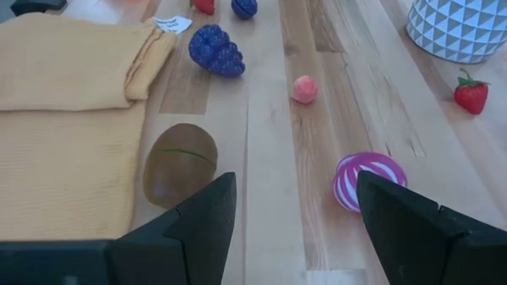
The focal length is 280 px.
Suppose the photo is turned upside down. Does the kiwi at column 180, row 163 end up nearer the top than the small pink ball at column 305, row 88?
Yes.
If a sideways scanning beam hits the kiwi at column 180, row 163 after the small pink ball at column 305, row 88, is it travelling toward the right or left?
Left.
Which way would a fan aimed from the small pink ball at column 305, row 88 at the purple grapes at column 216, row 50 push the air, right or left as seen by the camera?
Left.
Seen from the wrist camera, if the gripper carried a box over to the small eggplant at column 243, row 1, which way would the gripper move, left or right?
Left.
